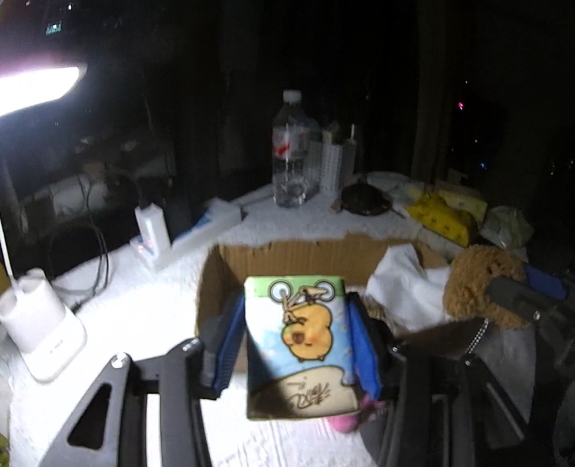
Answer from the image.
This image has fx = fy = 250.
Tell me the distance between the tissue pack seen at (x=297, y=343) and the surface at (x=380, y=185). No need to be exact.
Close to 0.52 m.
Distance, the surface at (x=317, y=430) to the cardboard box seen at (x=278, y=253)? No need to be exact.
Approximately 0.19 m.
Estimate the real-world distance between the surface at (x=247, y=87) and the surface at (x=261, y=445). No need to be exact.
That's roughly 0.58 m.
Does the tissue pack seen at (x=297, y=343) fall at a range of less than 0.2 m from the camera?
yep
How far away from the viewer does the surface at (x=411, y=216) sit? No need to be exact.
That's 0.46 m.
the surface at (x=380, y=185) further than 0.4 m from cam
yep
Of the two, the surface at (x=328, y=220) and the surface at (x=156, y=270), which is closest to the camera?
The surface at (x=156, y=270), by the look of it.
